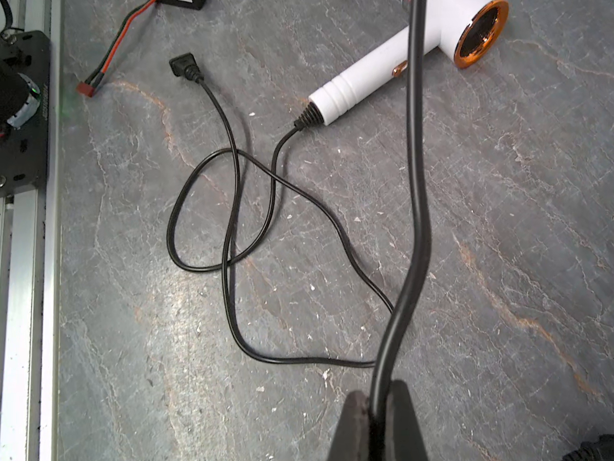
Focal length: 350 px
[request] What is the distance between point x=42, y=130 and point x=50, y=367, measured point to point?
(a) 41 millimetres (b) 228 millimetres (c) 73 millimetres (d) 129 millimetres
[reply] (b)
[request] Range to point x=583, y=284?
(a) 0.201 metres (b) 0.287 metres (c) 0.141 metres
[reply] (b)
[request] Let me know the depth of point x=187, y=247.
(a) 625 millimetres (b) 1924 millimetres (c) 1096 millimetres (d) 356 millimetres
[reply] (d)
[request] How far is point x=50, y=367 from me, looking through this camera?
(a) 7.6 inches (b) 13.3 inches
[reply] (b)
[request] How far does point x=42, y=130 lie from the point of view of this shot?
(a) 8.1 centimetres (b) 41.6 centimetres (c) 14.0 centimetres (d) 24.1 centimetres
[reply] (b)
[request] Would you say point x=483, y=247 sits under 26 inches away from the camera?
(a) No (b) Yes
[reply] (b)
